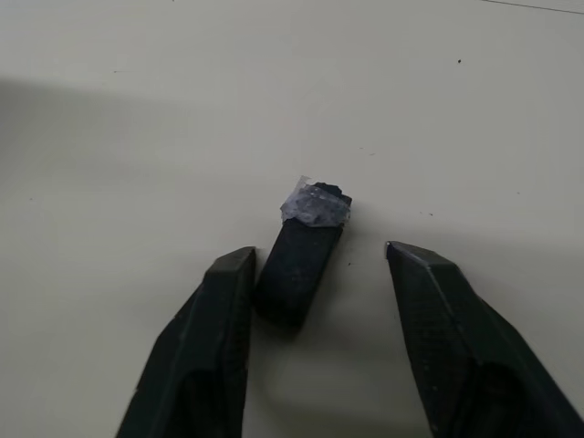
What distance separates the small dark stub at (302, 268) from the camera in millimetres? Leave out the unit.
91
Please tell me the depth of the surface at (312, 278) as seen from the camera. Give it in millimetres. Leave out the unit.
91
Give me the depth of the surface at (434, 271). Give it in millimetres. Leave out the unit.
74
